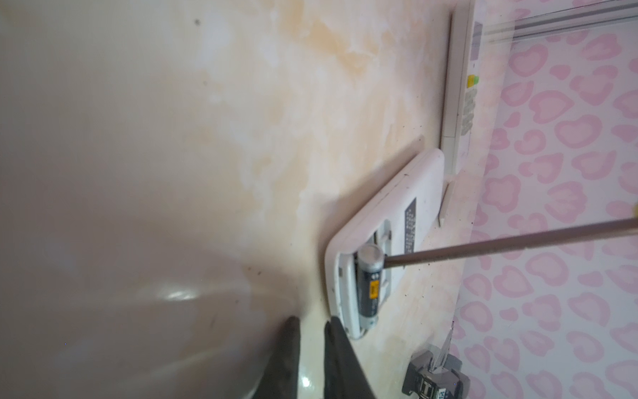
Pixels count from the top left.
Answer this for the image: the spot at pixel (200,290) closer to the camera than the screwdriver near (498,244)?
Yes.
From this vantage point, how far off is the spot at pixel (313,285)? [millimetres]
105
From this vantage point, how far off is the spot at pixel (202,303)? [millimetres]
64
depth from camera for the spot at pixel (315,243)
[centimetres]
10.0
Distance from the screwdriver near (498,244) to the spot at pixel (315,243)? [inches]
2.7
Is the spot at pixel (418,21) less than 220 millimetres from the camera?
Yes.
